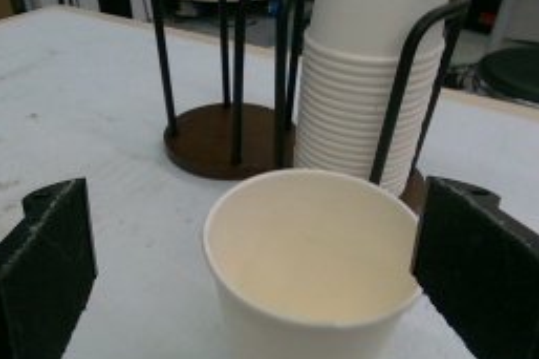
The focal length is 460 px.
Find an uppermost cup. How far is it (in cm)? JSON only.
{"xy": [368, 13], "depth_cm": 22.0}
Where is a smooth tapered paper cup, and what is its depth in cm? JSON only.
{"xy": [309, 234], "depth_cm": 18.6}
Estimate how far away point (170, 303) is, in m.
0.246
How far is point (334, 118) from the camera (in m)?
0.258
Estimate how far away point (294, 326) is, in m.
0.131
